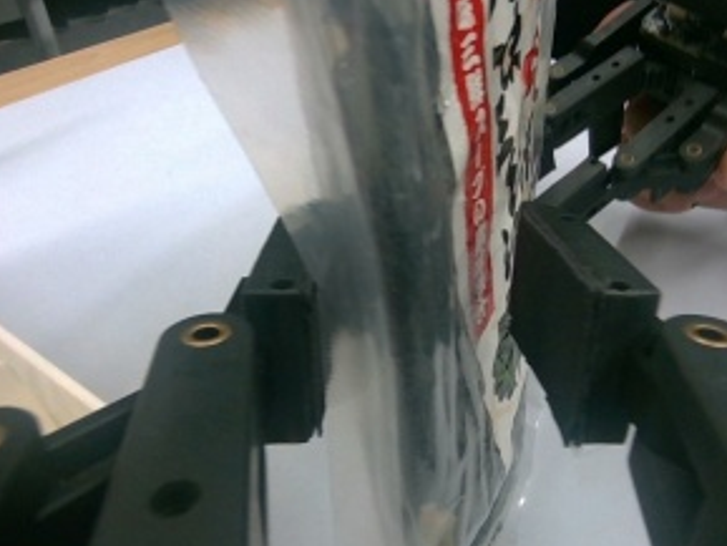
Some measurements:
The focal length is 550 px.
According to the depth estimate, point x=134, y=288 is 26.5 centimetres from the camera.
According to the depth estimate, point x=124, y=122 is 37.9 centimetres from the camera.
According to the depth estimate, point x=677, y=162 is 20.1 centimetres from the camera.
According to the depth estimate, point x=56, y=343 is 23.9 centimetres from the camera.
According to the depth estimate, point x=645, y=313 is 7.6 centimetres from the camera.
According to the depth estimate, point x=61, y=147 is 35.3 centimetres from the camera.
